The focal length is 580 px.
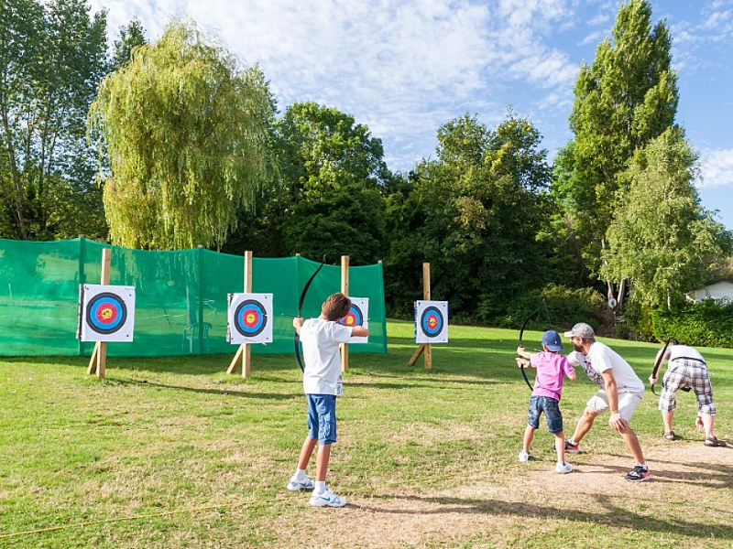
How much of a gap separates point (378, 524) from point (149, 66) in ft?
40.1

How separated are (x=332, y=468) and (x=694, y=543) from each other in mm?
2434

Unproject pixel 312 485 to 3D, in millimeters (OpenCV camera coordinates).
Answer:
(-366, 1442, 3990)

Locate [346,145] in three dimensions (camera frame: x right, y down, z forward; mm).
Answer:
(-1263, -8255, 37469)

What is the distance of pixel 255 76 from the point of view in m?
14.1

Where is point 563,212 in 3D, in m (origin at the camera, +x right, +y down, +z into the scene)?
(11.80, -3.69, 34.91)

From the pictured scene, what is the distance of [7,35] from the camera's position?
68.4 ft

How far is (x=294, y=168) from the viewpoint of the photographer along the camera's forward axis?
33344mm

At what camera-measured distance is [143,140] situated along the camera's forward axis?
12.6m

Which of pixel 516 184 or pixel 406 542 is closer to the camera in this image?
pixel 406 542

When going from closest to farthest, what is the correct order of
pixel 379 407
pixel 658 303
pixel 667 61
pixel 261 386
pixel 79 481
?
pixel 79 481, pixel 379 407, pixel 261 386, pixel 658 303, pixel 667 61

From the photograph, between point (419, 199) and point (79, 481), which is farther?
point (419, 199)

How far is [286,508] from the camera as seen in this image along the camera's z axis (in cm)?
363

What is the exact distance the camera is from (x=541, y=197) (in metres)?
35.5

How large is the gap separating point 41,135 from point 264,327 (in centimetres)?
1864

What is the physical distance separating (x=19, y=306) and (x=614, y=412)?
8654 mm

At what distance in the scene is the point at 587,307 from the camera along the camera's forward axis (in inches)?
1230

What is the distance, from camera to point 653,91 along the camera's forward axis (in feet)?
96.3

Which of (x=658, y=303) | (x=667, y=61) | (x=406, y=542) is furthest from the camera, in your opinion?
(x=667, y=61)

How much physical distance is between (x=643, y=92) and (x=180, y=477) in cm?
3293

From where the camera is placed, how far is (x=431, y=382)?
9102mm

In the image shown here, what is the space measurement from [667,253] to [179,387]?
21.9 metres

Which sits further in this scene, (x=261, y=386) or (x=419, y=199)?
(x=419, y=199)
